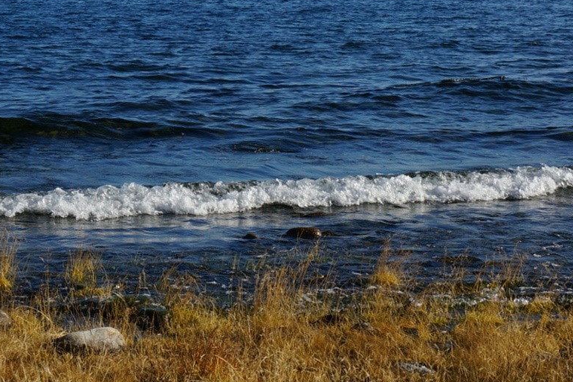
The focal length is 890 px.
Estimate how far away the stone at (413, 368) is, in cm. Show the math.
Endpoints: (396, 364), (434, 370)
Real size ~ 32.1 cm
Size in pixels = sqrt((434 - 396)**2 + (370 - 364)**2) = 38 px
Distance from the camera = focal length * real size / size in pixels = 890 * 32.1 / 38 = 751.8 cm
